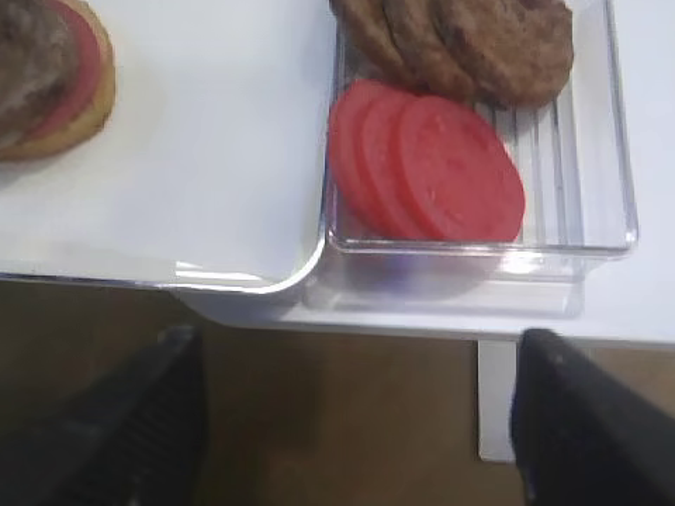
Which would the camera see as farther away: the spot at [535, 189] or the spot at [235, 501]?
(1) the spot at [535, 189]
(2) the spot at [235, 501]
2
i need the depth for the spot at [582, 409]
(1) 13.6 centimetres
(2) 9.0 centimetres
2
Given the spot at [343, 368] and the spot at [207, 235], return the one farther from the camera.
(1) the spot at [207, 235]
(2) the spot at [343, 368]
2
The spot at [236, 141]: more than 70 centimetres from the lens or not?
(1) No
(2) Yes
1
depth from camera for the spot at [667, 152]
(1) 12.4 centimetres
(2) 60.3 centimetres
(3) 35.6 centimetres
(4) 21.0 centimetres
3
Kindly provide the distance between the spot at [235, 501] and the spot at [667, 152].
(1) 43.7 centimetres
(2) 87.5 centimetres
2
